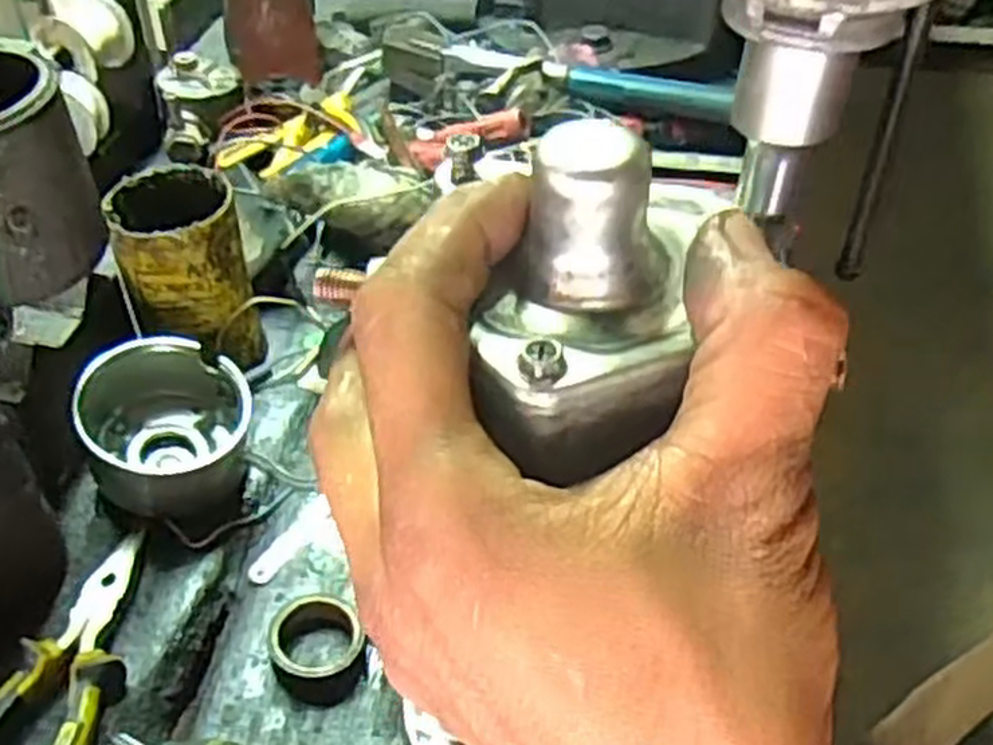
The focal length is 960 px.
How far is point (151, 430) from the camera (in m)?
0.495
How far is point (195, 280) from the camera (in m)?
0.551
